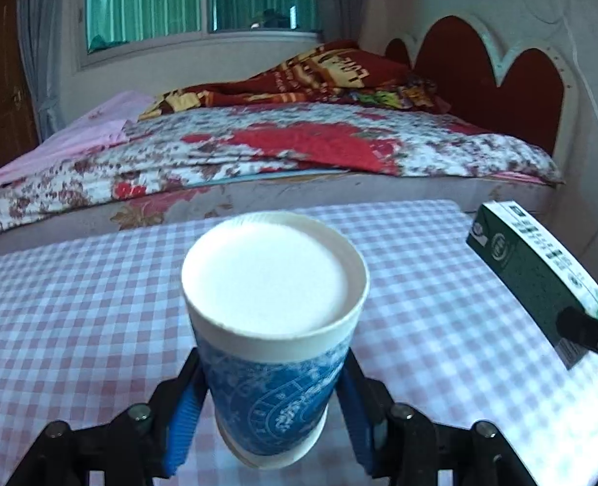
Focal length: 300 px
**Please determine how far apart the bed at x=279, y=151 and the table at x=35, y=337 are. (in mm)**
470 mm

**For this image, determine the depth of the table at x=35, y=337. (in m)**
0.224 m

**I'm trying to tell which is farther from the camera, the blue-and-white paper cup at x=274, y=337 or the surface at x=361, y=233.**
the surface at x=361, y=233

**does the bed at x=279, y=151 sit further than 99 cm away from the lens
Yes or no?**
no

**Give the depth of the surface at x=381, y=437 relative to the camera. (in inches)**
2.5 in

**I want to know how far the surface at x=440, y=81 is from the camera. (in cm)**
127.8 cm

